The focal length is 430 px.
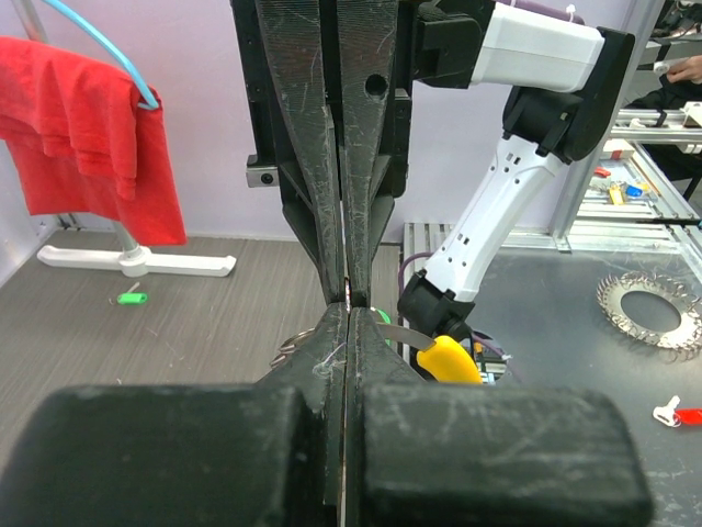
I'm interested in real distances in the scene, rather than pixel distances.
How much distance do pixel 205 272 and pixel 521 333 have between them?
53.7 cm

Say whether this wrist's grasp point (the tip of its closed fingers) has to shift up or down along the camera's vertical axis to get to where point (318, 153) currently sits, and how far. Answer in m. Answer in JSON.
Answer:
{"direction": "up", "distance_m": 0.056}

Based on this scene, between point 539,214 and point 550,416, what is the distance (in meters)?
0.858

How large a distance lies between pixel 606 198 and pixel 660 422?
1.730ft

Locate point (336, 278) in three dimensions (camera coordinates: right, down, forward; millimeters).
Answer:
(-5, 4, 147)

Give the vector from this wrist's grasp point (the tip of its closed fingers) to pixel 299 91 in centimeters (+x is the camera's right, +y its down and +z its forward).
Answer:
(-1.6, -7.8, 0.2)

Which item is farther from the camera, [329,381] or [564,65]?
[564,65]

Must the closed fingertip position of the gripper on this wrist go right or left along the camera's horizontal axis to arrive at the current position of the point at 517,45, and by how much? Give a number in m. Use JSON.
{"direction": "right", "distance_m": 0.131}

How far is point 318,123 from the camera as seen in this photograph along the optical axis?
0.152 meters

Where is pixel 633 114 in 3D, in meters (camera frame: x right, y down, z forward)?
(0.768, -0.409, 1.157)

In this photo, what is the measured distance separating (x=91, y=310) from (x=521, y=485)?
81.2 cm

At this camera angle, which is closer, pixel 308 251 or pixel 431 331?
pixel 308 251

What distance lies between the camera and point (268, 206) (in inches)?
33.18

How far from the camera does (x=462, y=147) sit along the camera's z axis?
0.743 m

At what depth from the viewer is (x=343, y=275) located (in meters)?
0.150

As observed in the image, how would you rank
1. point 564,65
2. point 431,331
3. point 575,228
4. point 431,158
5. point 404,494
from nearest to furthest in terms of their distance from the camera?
point 404,494 < point 564,65 < point 431,331 < point 431,158 < point 575,228

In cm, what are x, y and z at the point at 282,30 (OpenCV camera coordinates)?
(-2.4, -8.1, 14.7)

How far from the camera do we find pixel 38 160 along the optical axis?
62.0cm

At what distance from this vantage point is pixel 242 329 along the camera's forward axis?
674 mm

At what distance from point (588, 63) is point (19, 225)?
951mm

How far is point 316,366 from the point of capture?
0.091m

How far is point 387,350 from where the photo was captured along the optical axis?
0.334ft

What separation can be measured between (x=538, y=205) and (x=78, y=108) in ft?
2.421

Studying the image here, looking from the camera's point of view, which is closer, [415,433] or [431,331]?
[415,433]

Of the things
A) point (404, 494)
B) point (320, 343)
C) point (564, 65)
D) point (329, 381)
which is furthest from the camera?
point (564, 65)

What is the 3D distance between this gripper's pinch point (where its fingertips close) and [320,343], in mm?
44

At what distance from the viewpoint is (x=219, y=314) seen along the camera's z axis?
69.8 cm
